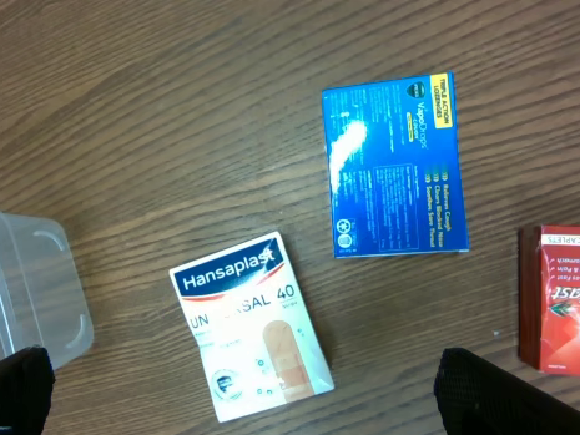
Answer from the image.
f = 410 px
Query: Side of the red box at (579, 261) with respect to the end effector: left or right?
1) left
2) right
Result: 2) right
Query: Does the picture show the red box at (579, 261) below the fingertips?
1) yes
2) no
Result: 2) no
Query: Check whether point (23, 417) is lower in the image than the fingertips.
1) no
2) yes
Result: 2) yes
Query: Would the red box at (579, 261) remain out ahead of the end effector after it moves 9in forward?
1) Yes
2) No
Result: 2) No
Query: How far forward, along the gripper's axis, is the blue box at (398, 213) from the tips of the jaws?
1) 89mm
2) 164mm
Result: 2) 164mm
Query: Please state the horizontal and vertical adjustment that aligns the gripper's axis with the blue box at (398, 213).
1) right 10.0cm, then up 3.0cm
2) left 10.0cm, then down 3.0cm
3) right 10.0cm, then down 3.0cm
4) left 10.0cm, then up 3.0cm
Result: 3) right 10.0cm, then down 3.0cm
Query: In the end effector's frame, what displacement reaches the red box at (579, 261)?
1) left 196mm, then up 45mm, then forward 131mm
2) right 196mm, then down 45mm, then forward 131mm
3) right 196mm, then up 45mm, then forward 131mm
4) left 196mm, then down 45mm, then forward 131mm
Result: 2) right 196mm, then down 45mm, then forward 131mm
